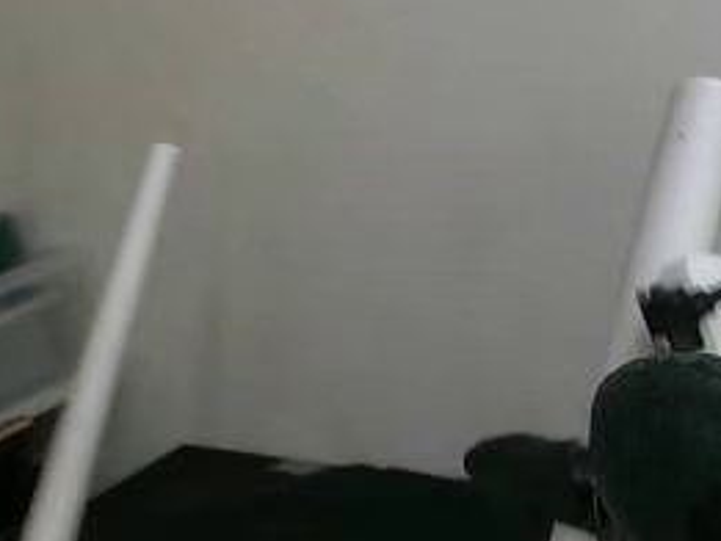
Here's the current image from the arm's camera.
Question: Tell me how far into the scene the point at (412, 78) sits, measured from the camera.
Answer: It's 35.5in away.

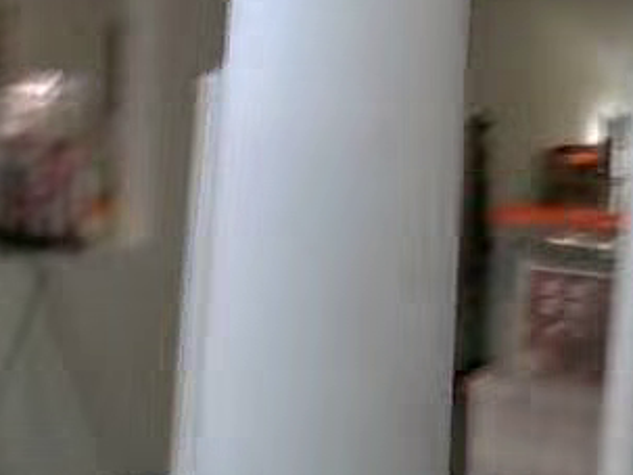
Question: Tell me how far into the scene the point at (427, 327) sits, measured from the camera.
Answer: It's 3.4in away.

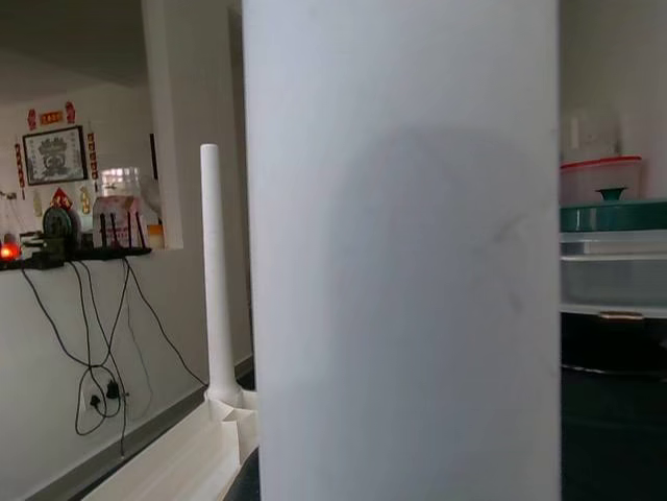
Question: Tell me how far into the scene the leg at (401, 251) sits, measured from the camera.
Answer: It's 3.2in away.

